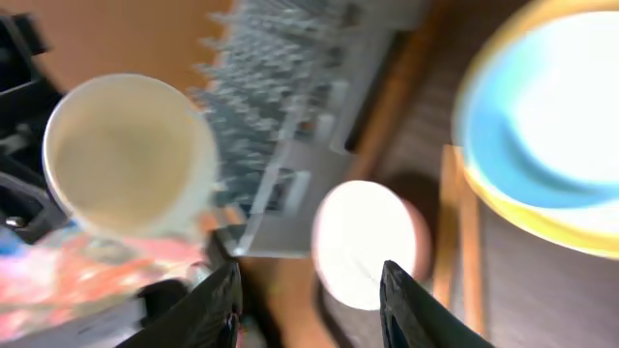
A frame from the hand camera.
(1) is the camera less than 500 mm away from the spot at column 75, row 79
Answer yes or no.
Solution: no
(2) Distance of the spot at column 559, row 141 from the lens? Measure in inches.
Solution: around 8.8 in
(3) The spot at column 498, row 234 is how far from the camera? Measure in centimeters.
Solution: around 24.8 cm
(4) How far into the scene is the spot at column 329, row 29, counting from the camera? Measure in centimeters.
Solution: around 30.1 cm
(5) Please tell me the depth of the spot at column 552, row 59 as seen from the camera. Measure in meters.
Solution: around 0.223 m
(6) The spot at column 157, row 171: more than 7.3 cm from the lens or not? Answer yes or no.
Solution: yes
